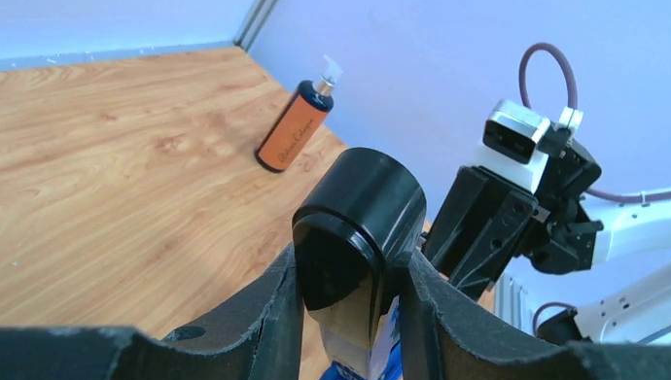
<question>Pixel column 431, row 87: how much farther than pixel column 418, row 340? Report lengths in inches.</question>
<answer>28.0 inches.</answer>
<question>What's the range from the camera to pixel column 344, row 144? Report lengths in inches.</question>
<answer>33.7 inches.</answer>
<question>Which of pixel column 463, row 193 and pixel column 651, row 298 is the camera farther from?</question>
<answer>Pixel column 651, row 298.</answer>
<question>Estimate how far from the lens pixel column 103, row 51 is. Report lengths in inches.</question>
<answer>23.5 inches.</answer>
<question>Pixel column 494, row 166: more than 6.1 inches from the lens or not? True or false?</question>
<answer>True.</answer>
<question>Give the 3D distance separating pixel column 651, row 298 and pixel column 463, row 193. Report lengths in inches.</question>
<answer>13.9 inches.</answer>
